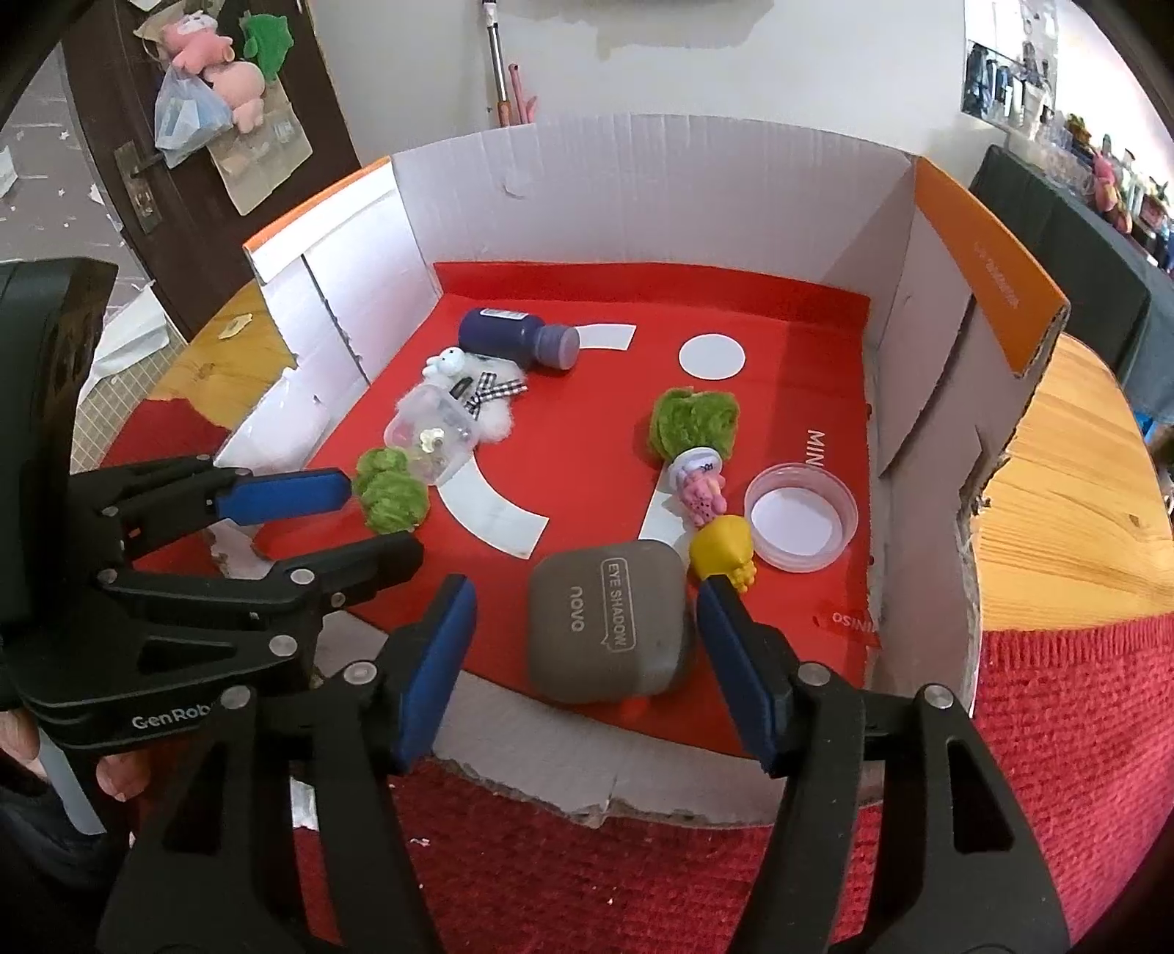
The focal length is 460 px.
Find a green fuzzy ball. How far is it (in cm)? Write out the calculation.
Pixel: (687, 419)
Endpoints: (650, 421), (735, 432)
Apparent size = sqrt((735 - 650)^2 + (432 - 421)^2) = 86 px
Real size: about 3.2 cm
Distance = focal length * real size / apparent size = 460 * 3.2 / 86 = 17.1 cm
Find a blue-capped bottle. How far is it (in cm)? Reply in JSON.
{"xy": [523, 339], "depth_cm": 20.2}
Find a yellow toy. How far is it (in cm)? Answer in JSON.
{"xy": [723, 548], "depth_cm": 12.9}
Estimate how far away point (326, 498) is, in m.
0.165
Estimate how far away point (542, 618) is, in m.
0.125
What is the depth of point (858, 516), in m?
0.145
